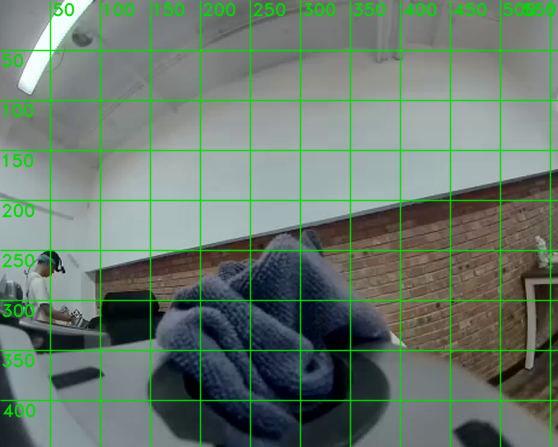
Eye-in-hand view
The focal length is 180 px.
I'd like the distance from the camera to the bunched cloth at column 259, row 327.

6 cm

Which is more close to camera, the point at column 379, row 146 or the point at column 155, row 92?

the point at column 379, row 146

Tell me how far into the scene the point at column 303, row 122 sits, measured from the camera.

127 cm

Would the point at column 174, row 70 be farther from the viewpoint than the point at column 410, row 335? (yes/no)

yes

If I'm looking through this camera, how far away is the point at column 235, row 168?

131 cm

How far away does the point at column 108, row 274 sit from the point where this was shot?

166 cm

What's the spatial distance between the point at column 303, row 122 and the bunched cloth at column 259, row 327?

146 cm

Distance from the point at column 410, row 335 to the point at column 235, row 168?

160 cm

